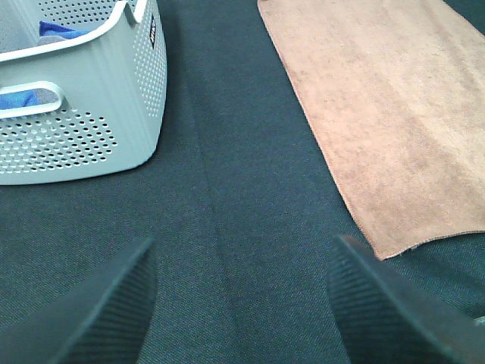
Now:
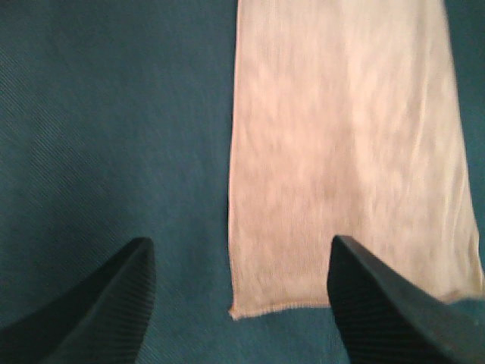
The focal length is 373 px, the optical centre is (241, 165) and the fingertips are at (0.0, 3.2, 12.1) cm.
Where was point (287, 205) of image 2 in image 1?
[389, 183]
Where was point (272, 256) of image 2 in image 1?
[393, 218]
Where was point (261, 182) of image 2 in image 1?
[359, 176]
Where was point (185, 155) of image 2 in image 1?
[298, 179]
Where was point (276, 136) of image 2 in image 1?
[356, 146]
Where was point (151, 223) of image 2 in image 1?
[295, 223]
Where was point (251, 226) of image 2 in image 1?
[366, 204]
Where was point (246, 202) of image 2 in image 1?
[354, 191]
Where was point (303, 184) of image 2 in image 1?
[395, 166]
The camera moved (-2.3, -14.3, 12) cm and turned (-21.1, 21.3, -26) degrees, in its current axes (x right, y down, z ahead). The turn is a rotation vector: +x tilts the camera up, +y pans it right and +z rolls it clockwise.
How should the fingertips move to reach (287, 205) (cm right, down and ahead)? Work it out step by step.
Match in image 1: (389, 183)
Lens distortion: small
With the camera's turn undone = (389, 183) rotated by (21.1, -21.3, 26) degrees = (257, 80)
Shift in y = 80 - 205 = -125 px
Pixels from centre = 80 - 165 = -85 px
Depth = (focal length * move down - pixels from centre * move ahead) / shift = (373 * (-14.3) - (-85) * 12) / (-125) = (-5333.9 - (-1020)) / (-125) = -4313.9 / (-125) = 34.5 cm
Right of the camera = (x - centre x) * depth / focal length = (287 - 241) * 34.5 / 373 = 4.3 cm
Down from the camera = (y - centre y) * depth / focal length = (205 - 165) * 34.5 / 373 = 3.7 cm
From the fingertips = (right, down, depth) - fingertips = (4.3, 3.7, 34.5) - (0.0, 3.2, 12.1) = (4.3, 0.5, 22.4) cm
Would closing now pinch that exact spot? no
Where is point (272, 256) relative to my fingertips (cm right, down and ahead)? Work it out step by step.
Match in image 1: (393, 218)
Lens distortion: small
With the camera's turn undone = (393, 218) rotated by (21.1, -21.3, 26) degrees = (244, 110)
Shift in y = 110 - 256 = -146 px
Pixels from centre = 110 - 165 = -55 px
Depth = (focal length * move down - pixels from centre * move ahead) / shift = (373 * (-14.3) - (-55) * 12) / (-146) = (-5333.9 - (-660)) / (-146) = -4673.9 / (-146) = 32.0 cm
Right of the camera = (x - centre x) * depth / focal length = (272 - 241) * 32.0 / 373 = 2.7 cm
Down from the camera = (y - centre y) * depth / focal length = (256 - 165) * 32.0 / 373 = 7.8 cm
From the fingertips = (right, down, depth) - fingertips = (2.7, 7.8, 32.0) - (0.0, 3.2, 12.1) = (2.7, 4.6, 19.9) cm
Would closing now pinch that exact spot? no
